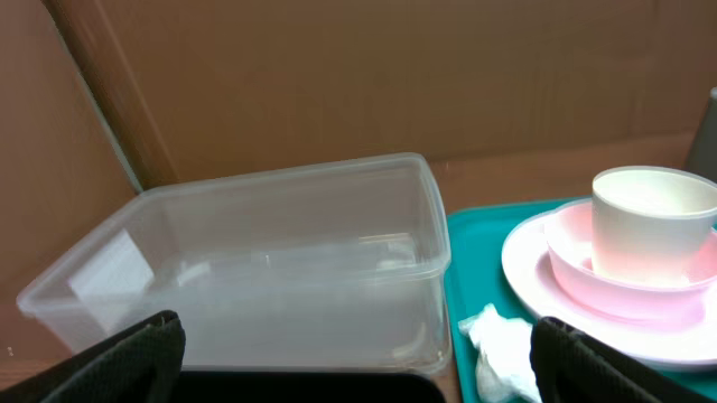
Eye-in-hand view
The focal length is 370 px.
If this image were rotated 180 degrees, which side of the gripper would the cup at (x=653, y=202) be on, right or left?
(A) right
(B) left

B

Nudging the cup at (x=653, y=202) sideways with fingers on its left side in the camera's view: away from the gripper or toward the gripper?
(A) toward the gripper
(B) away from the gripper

B

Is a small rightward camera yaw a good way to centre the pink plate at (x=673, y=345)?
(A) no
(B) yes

B

